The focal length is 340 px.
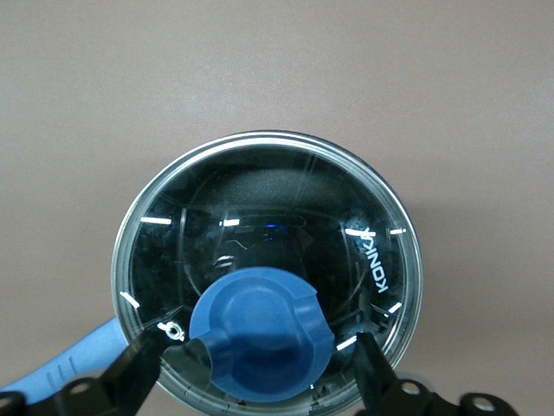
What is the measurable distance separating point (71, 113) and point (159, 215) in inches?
5.51

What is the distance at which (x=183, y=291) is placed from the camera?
204 millimetres

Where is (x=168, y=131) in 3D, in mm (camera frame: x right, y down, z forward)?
(-86, -62, 257)

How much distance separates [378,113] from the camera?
0.831 ft

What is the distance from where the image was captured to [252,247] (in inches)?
7.63

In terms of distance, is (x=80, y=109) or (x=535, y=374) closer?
(x=80, y=109)

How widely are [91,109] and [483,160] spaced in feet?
1.000

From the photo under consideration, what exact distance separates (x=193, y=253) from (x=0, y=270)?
19.8cm

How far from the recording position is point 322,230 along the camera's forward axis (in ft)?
0.650

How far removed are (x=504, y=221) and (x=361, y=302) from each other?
155mm

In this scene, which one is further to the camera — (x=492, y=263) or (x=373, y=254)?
(x=492, y=263)

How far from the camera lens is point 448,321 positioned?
27.9 cm

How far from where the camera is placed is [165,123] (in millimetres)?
257

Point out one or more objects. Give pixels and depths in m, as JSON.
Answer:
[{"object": "blue knob", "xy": [257, 334], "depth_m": 0.142}]

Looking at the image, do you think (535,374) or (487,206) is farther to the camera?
(535,374)

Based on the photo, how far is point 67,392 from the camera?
102mm

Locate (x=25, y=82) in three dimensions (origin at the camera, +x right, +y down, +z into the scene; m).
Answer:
(-0.193, -0.098, 0.253)

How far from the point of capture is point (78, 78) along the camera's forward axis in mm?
252
